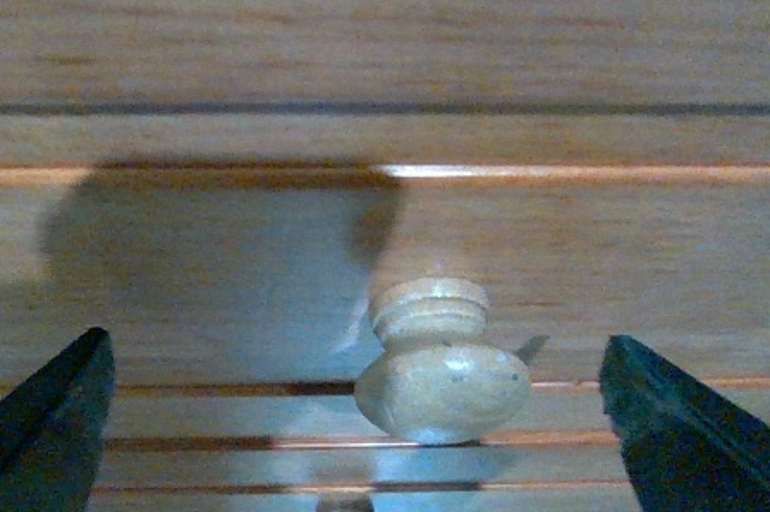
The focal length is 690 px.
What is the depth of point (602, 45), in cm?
6.3
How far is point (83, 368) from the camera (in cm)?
8.6
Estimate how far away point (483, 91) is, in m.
0.07
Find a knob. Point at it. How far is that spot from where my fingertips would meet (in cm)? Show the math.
Where the fingertips would meet: at (353, 358), depth ≈ 10.2 cm
Knob: at (440, 385), depth ≈ 9.1 cm
Ahead = object depth − fingertip depth = 9.1 − 10.2 = -1.1 cm
Right of the fingertips ≈ 1.1 cm
Down from the fingertips ≈ 0.1 cm
Distance = √(ahead² + right² + down²) = √((-1.1)² + 1.1² + 0.1²) = 1.6 cm
